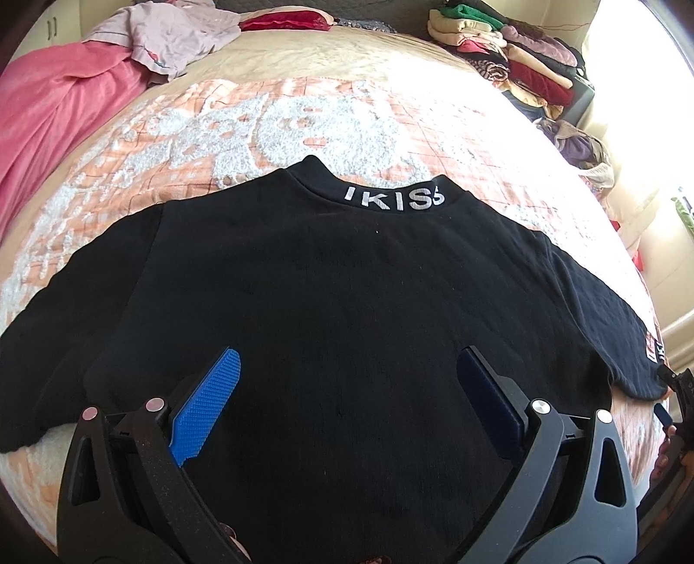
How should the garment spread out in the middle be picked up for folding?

Pinch a single edge of the fabric gently and lift it slowly, without catching the blanket underneath.

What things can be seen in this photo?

A black top, a bed, a patterned blanket, piles of clothes, pink fabric and grippers

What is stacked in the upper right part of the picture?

A pile of folded clothes

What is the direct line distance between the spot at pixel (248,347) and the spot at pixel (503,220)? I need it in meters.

0.251

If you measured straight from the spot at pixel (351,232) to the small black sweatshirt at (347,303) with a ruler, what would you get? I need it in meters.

0.054

